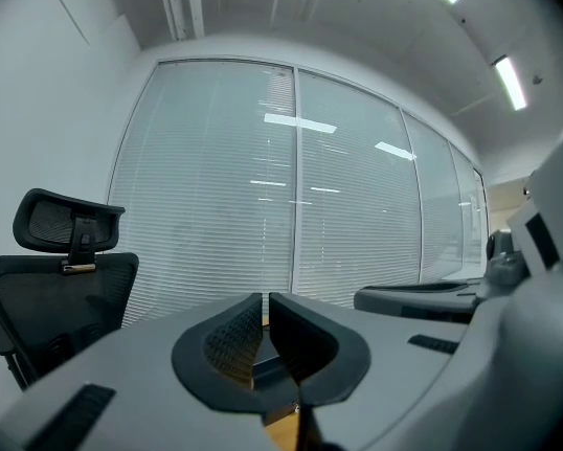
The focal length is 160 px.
**Question:** The box at pixel x=271, y=366 from the spot at x=161, y=306, distance? In millimetres, please. Tell me briefly.
**Answer:** Best guess: 672 millimeters.

**Question:** What's the distance from my viewpoint to the box at pixel x=271, y=366? In millimetres, please. Tell me briefly.
**Answer:** Around 320 millimeters.

**Question:** Distance between the spot at x=367, y=100 and the spot at x=197, y=213 please
In millimetres, please. Tell me briefly.
**Answer:** About 1576 millimeters, straight-line.

